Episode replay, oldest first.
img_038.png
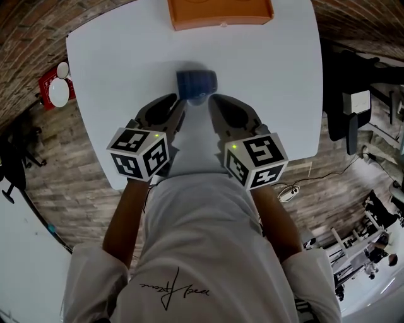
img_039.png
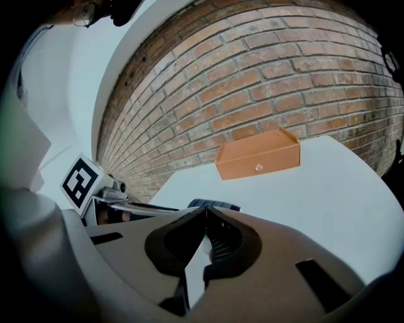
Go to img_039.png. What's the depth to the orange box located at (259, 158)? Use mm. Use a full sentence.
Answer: From the lens, the orange box located at (259, 158) is about 230 mm away.
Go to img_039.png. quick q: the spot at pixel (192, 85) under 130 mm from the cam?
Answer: No
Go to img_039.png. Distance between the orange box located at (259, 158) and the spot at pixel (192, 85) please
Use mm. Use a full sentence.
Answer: A string stretched from the orange box located at (259, 158) to the spot at pixel (192, 85) would measure 345 mm.
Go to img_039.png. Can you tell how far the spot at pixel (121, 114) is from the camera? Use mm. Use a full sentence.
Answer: Along the camera's viewing axis, the spot at pixel (121, 114) is 500 mm out.
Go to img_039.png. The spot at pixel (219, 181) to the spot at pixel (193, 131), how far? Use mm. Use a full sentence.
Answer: The 3D distance between the spot at pixel (219, 181) and the spot at pixel (193, 131) comes to 239 mm.
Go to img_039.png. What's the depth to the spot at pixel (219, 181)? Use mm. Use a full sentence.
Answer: Relative to the camera, the spot at pixel (219, 181) sits at a depth of 321 mm.
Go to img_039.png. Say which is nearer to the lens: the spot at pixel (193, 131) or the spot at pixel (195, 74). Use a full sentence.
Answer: The nearer to the camera, of the spot at pixel (193, 131) and the spot at pixel (195, 74), is the spot at pixel (195, 74).
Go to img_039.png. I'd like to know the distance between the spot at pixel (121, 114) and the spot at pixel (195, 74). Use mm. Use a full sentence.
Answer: The estimated distance from the spot at pixel (195, 74) to the spot at pixel (121, 114) is 589 mm.
